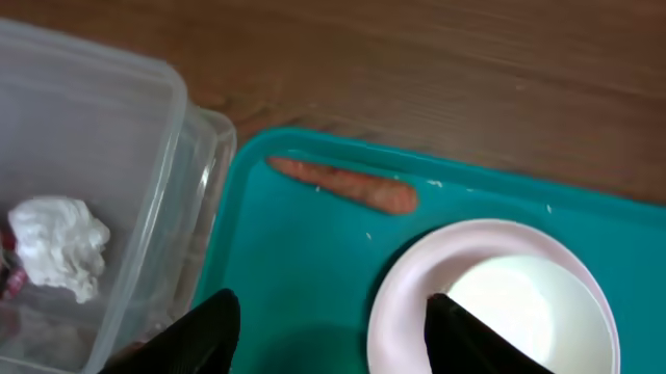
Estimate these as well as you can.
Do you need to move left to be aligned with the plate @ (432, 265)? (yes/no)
No.
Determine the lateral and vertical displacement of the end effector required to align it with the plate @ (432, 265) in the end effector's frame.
Right: 77 millimetres, down: 97 millimetres.
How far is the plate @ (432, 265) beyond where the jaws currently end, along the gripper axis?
139 millimetres.
